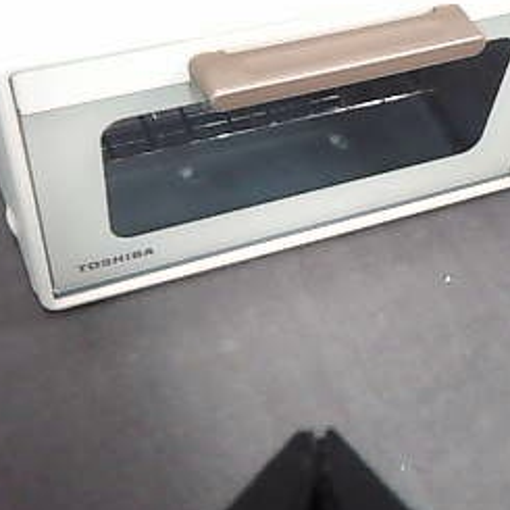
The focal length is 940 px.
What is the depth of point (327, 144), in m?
0.516
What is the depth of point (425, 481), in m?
0.508
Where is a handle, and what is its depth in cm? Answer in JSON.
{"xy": [315, 63], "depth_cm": 41.2}
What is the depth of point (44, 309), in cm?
54.6
